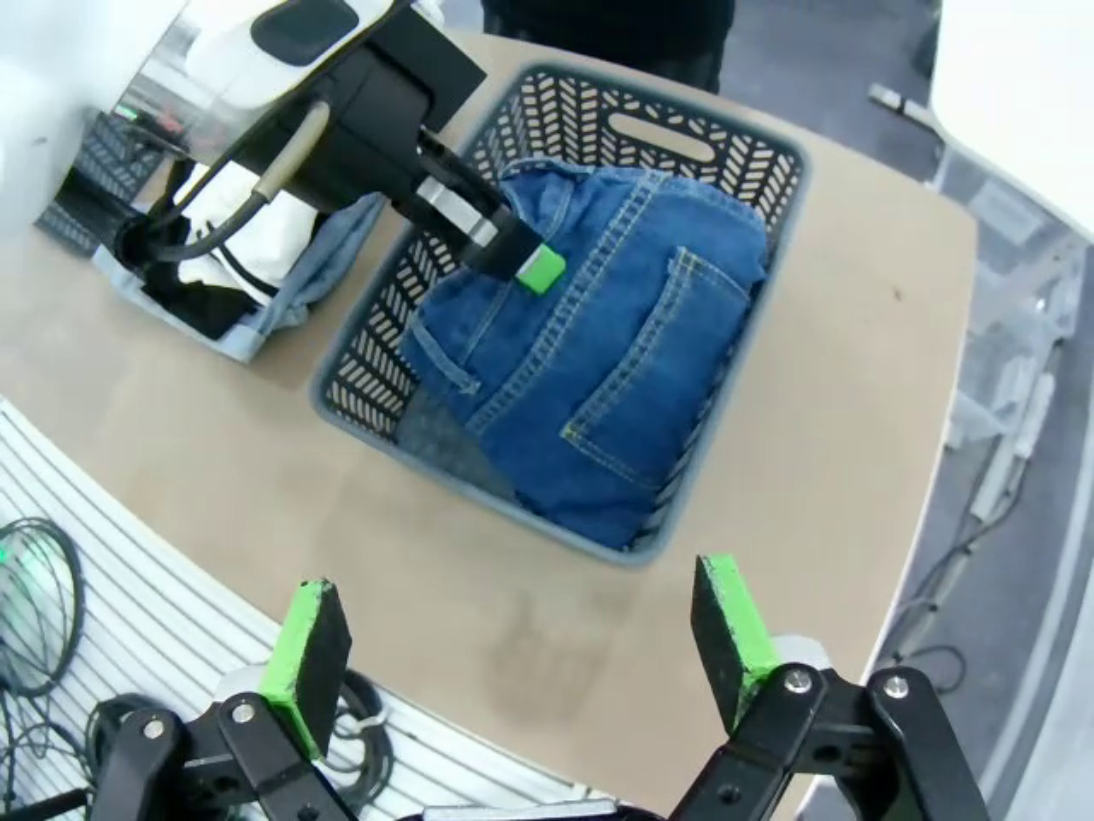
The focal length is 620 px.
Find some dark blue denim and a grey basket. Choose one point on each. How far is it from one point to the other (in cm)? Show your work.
Dark blue denim: pixel (578, 383), depth ≈ 36.1 cm
Grey basket: pixel (559, 112), depth ≈ 44.6 cm
Difference across the image ≈ 22.2 cm
Depth difference = 44.6 − 36.1 = 8.5 cm
Straight-line distance = √(difference across the image² + depth difference²) = √(22.2² + 8.5²) = 23.8 cm
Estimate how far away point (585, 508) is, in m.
0.39
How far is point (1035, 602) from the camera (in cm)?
117.6
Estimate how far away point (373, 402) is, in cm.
42.0
